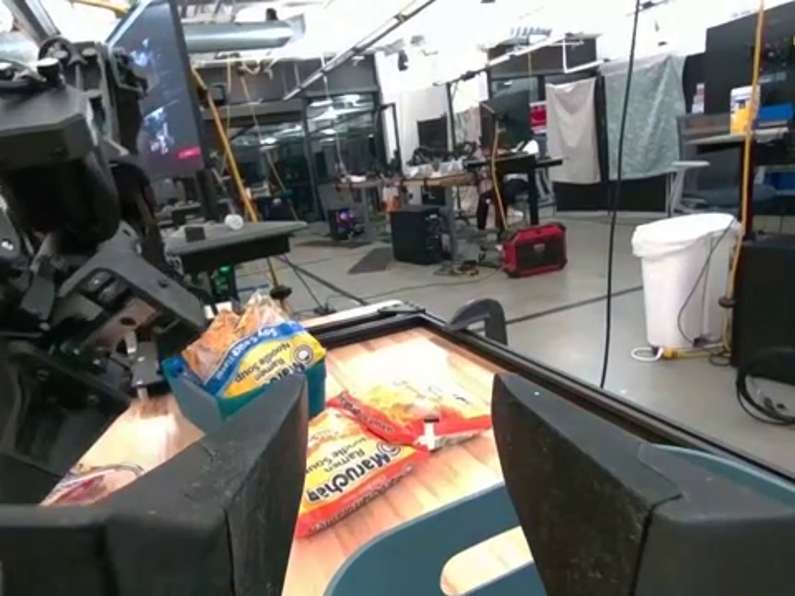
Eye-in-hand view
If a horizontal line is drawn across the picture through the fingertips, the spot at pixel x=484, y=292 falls above it.
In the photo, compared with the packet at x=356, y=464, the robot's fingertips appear higher.
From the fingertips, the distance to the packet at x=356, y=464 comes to 33.4 centimeters.
